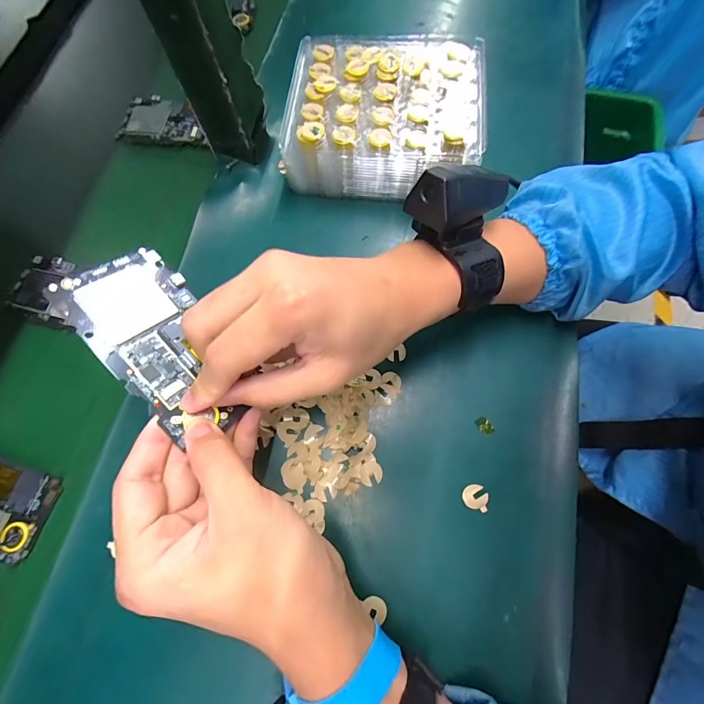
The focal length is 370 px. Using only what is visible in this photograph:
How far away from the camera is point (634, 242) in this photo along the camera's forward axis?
0.250 metres

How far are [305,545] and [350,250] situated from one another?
0.830 ft

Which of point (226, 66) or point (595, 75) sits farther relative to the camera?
point (595, 75)

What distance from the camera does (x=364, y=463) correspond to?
0.922ft

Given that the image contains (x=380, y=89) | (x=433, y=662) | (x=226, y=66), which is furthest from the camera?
(x=380, y=89)

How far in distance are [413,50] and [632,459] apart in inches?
18.41

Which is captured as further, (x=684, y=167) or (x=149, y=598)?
(x=684, y=167)

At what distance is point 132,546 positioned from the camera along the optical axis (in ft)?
0.545

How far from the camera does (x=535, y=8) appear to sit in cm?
43.8

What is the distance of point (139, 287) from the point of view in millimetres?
227

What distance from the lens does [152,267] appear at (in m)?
0.236

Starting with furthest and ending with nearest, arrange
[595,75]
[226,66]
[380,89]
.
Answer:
[595,75], [380,89], [226,66]

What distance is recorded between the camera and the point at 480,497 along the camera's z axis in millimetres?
268

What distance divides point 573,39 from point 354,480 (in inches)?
22.00

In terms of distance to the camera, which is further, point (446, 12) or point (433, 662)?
point (446, 12)

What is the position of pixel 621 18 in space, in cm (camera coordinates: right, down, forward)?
(36.7, -45.4, 49.8)

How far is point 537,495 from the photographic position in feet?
0.878

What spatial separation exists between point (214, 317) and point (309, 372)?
5.7cm

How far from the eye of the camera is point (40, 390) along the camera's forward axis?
0.303 meters

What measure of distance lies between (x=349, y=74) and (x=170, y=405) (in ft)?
1.055

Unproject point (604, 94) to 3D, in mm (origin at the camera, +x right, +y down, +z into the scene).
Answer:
(394, -404, 572)

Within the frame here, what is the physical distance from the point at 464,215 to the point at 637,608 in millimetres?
390

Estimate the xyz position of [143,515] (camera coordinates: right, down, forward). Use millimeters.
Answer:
(-100, 78, 176)
